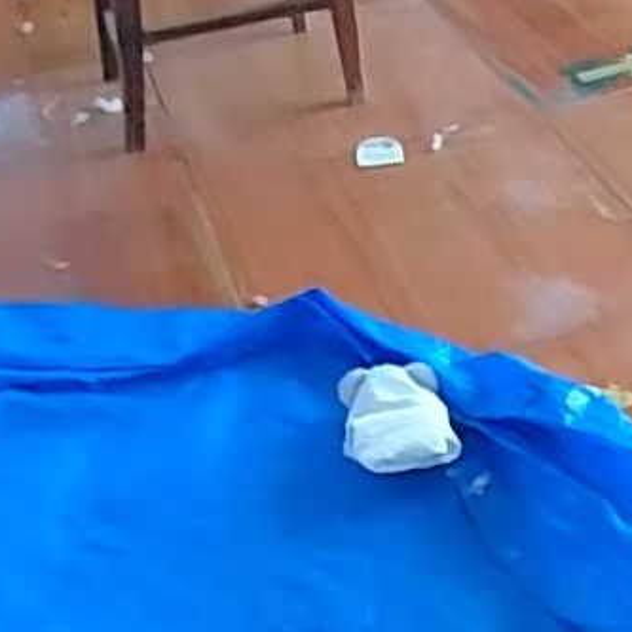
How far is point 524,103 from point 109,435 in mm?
967

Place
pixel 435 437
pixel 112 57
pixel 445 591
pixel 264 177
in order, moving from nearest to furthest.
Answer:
pixel 445 591, pixel 435 437, pixel 264 177, pixel 112 57

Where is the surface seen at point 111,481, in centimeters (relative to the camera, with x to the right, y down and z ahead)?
(-23.8, 19.2, 132.1)

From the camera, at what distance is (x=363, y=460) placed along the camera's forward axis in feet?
4.12

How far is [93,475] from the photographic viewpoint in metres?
1.33

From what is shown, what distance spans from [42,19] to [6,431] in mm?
1355

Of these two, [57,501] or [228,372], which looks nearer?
[57,501]

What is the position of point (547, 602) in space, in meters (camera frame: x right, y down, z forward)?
(0.229, 0.284, 1.090)

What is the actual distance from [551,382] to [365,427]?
8.54 inches

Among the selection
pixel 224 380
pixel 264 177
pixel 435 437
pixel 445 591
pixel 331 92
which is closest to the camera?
pixel 445 591

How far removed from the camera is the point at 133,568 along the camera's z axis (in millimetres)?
1215

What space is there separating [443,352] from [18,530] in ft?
1.78

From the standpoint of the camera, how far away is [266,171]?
183.7cm

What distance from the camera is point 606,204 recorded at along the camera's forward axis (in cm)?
165.5

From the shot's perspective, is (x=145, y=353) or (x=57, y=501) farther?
(x=145, y=353)

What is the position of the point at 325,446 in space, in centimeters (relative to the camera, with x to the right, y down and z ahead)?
(1.1, 15.2, 130.4)

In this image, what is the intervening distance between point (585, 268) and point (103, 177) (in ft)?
2.72

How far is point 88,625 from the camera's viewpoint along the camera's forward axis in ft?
3.79

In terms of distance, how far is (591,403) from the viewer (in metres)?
1.21

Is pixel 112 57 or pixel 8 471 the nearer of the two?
pixel 8 471

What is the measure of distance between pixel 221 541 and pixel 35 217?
819 mm

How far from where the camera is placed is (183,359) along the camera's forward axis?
4.836ft

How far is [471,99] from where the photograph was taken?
1.98 meters
